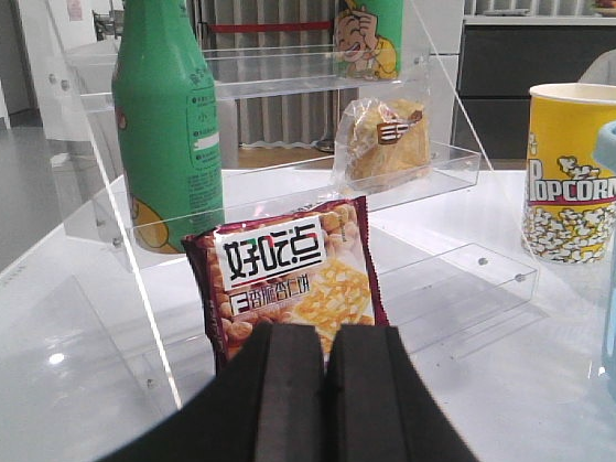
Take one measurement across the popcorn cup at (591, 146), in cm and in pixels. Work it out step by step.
Actual size ≈ 19.3 cm
Edges: (586, 261), (595, 84)
Size in pixels = sqrt((595 - 586)^2 + (261 - 84)^2) = 177 px
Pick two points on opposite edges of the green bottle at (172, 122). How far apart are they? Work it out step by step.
Actual size ≈ 6.4 cm
Edges: (118, 130), (217, 117)
Size in pixels = sqrt((217 - 118)^2 + (130 - 117)^2) = 100 px
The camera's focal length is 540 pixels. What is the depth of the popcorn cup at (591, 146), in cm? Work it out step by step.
Depth = focal length * actual size / size in pixels = 540 * 19.3 / 177 = 58.9 cm
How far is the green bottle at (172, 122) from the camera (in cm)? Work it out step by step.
Depth = focal length * actual size / size in pixels = 540 * 6.4 / 100 = 34.6 cm
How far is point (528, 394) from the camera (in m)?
0.396
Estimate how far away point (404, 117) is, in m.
0.470
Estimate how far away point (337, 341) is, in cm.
10.8
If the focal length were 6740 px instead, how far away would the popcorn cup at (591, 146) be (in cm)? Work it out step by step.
Depth = focal length * actual size / size in pixels = 6740 * 19.3 / 177 = 734.9 cm
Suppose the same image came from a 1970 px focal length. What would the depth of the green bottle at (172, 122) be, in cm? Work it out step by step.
Depth = focal length * actual size / size in pixels = 1970 * 6.4 / 100 = 126.1 cm
